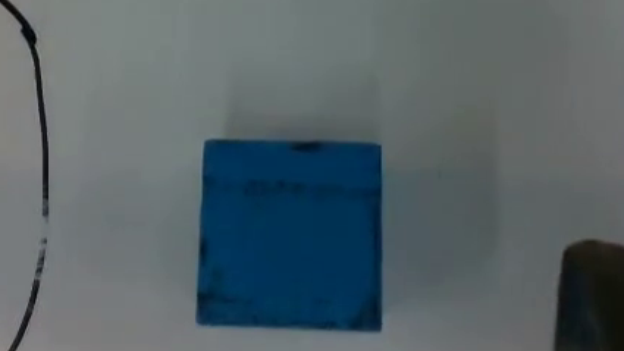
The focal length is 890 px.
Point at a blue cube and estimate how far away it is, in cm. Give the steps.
Position in the image: (292, 234)
Endpoints: (288, 327), (294, 141)
Span in the image = √((294 − 288)² + (327 − 141)²) = 186 px
Real span ≈ 5.1 cm
Depth = focal length × real span ÷ span in the image = 890 × 5.1 ÷ 186 = 24.4 cm
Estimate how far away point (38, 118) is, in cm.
31.5
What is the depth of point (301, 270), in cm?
24.4
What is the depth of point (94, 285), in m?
0.299
